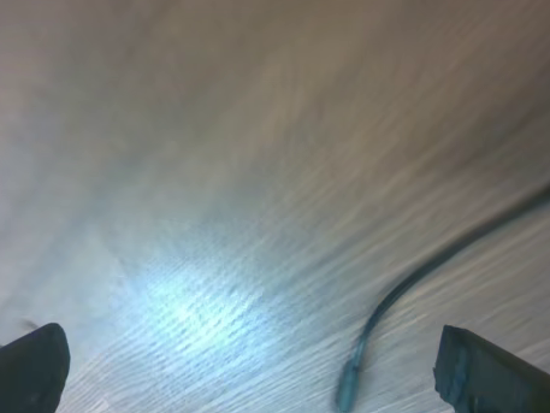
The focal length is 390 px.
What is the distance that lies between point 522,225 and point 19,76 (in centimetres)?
27.6

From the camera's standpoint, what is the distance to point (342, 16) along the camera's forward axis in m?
0.150

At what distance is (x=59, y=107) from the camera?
0.222 metres

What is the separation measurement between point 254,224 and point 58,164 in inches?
5.31

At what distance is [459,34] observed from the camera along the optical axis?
0.441 feet

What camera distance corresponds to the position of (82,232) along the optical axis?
0.737 feet

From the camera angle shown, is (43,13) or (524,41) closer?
(524,41)

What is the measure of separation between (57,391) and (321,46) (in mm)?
143

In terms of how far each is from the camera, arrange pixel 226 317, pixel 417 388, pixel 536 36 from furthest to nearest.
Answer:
pixel 226 317 > pixel 417 388 > pixel 536 36

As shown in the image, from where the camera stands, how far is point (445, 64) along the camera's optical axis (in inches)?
5.39

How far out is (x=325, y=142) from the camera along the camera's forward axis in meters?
0.158

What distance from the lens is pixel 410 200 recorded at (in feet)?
0.482

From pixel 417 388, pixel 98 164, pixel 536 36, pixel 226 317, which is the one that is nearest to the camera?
pixel 536 36

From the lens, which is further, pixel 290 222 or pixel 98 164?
pixel 98 164

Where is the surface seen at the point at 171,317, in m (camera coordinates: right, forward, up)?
(-0.054, 0.203, -0.058)

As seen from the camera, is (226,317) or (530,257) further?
(226,317)

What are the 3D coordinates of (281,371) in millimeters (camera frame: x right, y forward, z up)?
(3, 178, -75)

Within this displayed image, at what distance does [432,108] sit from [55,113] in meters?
0.204

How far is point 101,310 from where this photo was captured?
0.738 feet

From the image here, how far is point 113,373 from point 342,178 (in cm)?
17.9

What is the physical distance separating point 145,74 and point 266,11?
7.0 centimetres

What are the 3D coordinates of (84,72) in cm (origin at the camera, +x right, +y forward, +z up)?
(-10.5, 21.0, 7.4)

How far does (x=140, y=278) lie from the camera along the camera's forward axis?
0.209m
